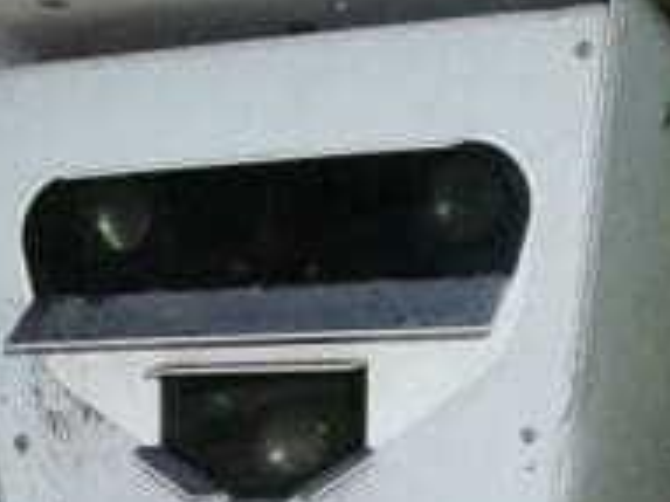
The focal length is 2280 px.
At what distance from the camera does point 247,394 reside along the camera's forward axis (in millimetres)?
1964

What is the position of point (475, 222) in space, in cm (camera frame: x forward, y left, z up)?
(191, -12, 2)

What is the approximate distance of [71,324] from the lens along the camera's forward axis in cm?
204

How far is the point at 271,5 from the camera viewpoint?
2.02 m

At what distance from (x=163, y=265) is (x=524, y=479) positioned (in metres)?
0.42

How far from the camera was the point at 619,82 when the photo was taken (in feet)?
5.96

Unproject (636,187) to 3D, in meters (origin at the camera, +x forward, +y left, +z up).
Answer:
(1.86, -0.24, 0.05)

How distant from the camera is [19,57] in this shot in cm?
215

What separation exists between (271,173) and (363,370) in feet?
0.68

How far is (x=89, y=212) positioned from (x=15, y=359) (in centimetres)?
15

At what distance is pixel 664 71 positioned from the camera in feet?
6.20

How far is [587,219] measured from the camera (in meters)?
1.81

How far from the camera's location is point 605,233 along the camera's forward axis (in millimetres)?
1827

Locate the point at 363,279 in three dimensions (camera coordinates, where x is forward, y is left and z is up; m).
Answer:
(1.98, -0.02, -0.02)

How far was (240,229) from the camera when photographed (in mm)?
2018

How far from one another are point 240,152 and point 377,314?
7.3 inches

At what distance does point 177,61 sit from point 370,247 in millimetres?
231

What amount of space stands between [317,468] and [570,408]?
0.24 meters
